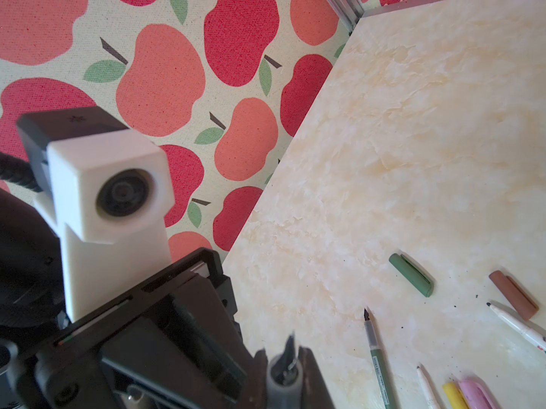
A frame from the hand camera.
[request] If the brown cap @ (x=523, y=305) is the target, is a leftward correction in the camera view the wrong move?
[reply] yes
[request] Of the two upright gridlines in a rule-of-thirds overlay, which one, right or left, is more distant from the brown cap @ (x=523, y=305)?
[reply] left
